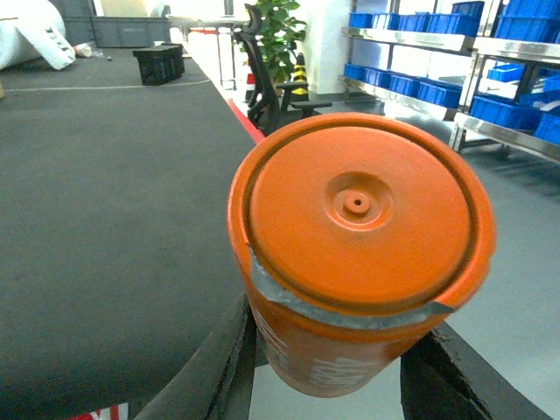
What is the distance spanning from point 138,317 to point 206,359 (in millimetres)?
345

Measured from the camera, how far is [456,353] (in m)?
0.075

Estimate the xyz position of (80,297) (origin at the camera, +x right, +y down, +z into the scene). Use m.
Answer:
(-0.232, 0.091, 0.395)

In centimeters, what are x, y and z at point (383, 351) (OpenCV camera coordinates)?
(1.9, 2.6, 6.8)

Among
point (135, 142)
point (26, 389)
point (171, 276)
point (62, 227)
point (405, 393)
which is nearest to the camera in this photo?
point (405, 393)

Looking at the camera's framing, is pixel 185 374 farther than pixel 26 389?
No

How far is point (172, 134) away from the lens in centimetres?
91.6

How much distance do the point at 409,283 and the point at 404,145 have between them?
0.086 feet

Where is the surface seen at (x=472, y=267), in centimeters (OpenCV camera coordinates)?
(3.3, 0.9, 6.1)

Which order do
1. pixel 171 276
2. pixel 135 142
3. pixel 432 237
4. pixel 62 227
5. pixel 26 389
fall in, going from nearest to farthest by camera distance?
1. pixel 432 237
2. pixel 26 389
3. pixel 171 276
4. pixel 62 227
5. pixel 135 142

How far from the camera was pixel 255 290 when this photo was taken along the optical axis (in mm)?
64

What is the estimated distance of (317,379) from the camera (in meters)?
0.087

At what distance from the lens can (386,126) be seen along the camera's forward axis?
2.74 inches

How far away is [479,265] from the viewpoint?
0.202 feet

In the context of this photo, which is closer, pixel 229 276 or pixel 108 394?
pixel 108 394

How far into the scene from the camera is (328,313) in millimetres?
60

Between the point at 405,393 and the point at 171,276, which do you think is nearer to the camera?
the point at 405,393

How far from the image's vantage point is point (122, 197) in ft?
1.987

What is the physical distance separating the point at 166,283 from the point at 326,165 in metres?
0.396

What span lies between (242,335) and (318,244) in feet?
0.105

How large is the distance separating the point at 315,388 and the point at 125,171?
2.319 feet

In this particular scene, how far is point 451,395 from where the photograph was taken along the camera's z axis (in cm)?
6.8
